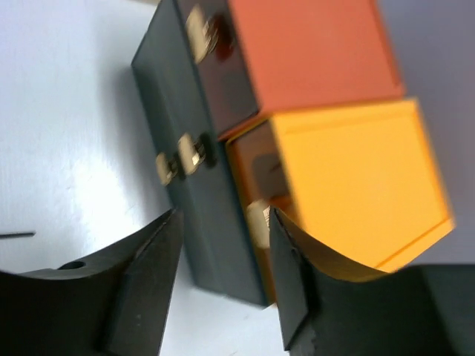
In the image, the yellow drawer at (365, 182) is, relative to the orange-and-dark drawer box at (277, 55), on the right.
The way the orange-and-dark drawer box at (277, 55) must go, vertically in the frame, to land at the yellow drawer at (365, 182) is down.
